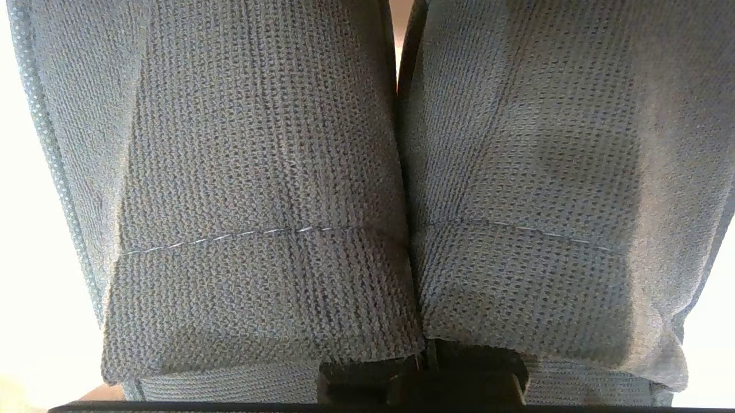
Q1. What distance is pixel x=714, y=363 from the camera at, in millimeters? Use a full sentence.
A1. From the lens, pixel x=714, y=363 is about 348 millimeters away.

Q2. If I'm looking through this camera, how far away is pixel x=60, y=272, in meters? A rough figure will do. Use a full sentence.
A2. The range from the camera to pixel x=60, y=272 is 0.49 meters.

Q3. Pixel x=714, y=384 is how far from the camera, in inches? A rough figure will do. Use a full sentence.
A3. The range from the camera to pixel x=714, y=384 is 14 inches.

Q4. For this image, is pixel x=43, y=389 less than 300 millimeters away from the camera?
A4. No

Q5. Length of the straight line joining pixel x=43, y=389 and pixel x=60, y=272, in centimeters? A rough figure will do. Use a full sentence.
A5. From pixel x=43, y=389 to pixel x=60, y=272 it is 21 centimeters.

